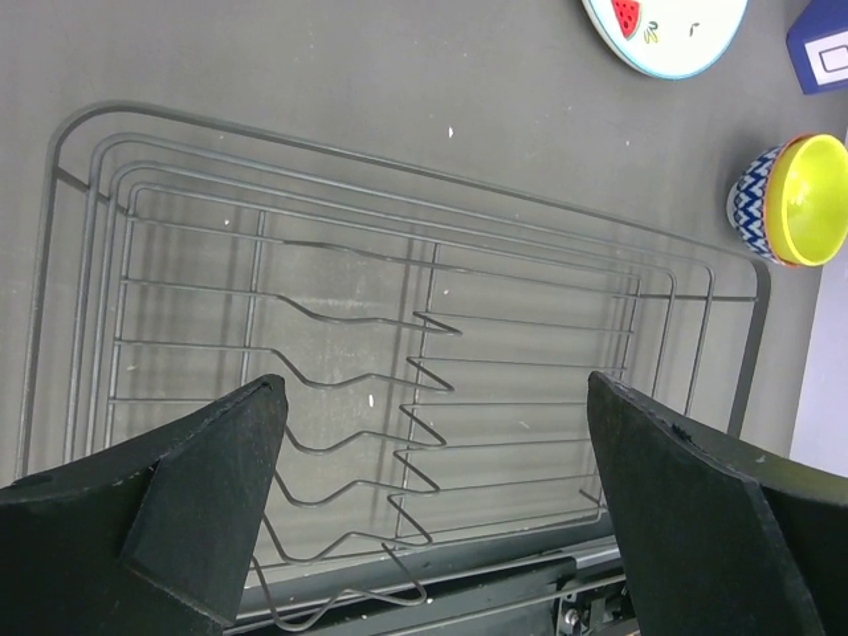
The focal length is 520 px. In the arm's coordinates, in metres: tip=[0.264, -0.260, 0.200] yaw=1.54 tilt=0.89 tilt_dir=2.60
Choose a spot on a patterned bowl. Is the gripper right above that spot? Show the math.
Patterned bowl: pixel (750, 207)
Spot straight below the gripper: (278, 318)
Error right in the image: about 0.405 m
Error up in the image: about 0.077 m
Image right, in the arm's axes = (cos(yaw), sin(yaw)) = (cos(1.54), sin(1.54)) = (0.031, 1.000)
Image up, in the arm's axes = (-sin(yaw), cos(yaw)) = (-1.000, 0.031)
Move = error right * image right + error up * image up = 0.405 * (0.031, 1.000) + 0.077 * (-1.000, 0.031) = (-0.064, 0.407) m
Goal = tip + move = (0.264, -0.260) + (-0.064, 0.407) = (0.200, 0.147) m
Length of the move = sqrt((-0.064)^2 + 0.407^2) = 0.412 m
Lined up (within 0.02 m)? 0.412 >= 0.02, so no
